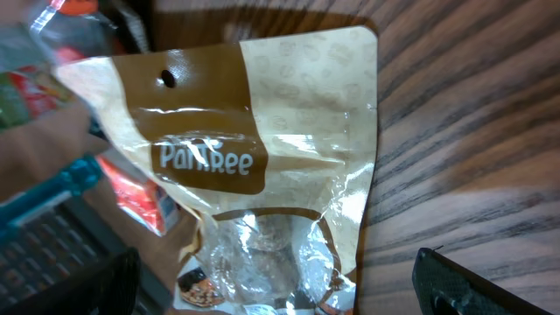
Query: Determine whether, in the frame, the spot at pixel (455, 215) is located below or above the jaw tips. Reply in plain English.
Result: The spot at pixel (455, 215) appears above the jaw tips in the frame.
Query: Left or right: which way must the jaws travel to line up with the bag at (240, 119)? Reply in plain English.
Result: The bag at (240, 119)? left.
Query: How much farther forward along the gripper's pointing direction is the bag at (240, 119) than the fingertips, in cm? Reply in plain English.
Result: 4.0 cm ahead.
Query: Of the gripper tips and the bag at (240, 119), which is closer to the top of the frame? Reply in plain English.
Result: The bag at (240, 119) is closer to the top edge than the gripper tips.
